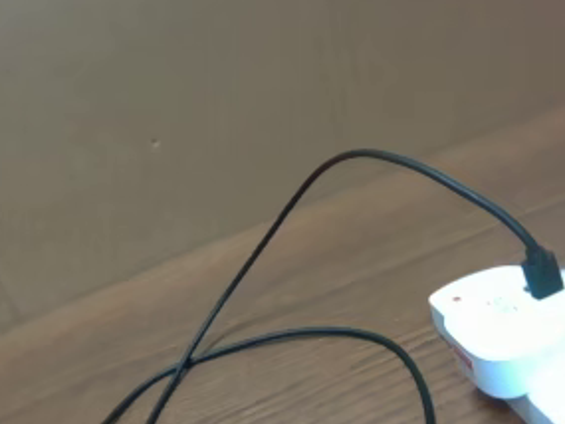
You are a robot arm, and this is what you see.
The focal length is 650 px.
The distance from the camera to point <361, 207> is 600 millimeters.
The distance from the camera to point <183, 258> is 631 millimeters.
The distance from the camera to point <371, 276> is 491 millimeters.
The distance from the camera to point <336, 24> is 598 millimeters.
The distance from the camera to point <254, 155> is 620 millimeters.
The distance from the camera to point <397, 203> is 586 millimeters.
